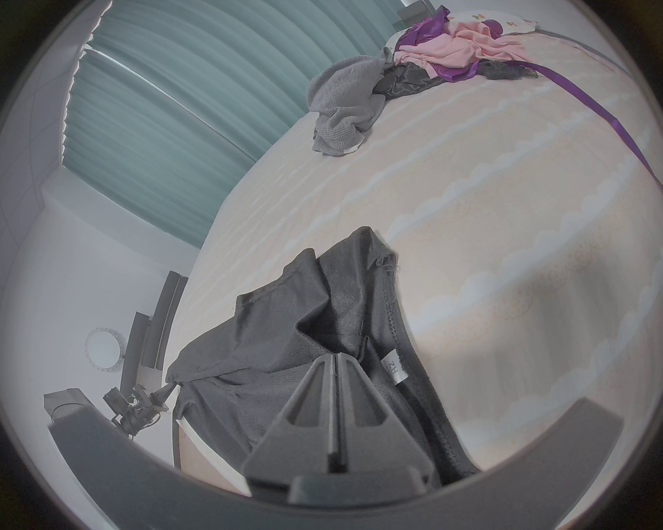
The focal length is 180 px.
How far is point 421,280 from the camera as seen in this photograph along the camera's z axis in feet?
0.378

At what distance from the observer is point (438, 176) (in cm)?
13.7

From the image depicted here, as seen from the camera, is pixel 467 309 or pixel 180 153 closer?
pixel 467 309

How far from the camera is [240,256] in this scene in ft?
1.198

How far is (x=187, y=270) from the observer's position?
1981 mm

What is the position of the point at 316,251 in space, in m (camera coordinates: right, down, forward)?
(-0.016, -0.016, 0.199)

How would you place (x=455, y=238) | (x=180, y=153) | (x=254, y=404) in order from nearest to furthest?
(x=455, y=238), (x=254, y=404), (x=180, y=153)

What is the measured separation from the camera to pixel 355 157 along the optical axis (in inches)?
9.43

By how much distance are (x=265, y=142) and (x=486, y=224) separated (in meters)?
1.667

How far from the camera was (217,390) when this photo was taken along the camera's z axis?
7.63 inches

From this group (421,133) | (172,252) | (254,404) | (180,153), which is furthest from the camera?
(172,252)

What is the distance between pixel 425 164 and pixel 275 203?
0.299 m

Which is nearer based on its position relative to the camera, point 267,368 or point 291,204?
point 267,368

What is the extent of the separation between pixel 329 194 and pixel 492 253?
202 millimetres

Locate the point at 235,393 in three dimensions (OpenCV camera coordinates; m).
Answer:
(-0.112, 0.150, 0.166)

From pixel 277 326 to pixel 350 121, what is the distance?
0.936ft

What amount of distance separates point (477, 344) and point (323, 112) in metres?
0.336

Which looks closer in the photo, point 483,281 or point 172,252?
point 483,281

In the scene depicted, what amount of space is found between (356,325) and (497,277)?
9.4 cm

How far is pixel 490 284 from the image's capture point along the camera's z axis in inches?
3.33

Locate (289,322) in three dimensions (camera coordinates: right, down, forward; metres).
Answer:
(-0.037, 0.051, 0.153)

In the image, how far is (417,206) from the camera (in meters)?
0.141

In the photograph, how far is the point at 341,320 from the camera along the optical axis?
0.123 meters
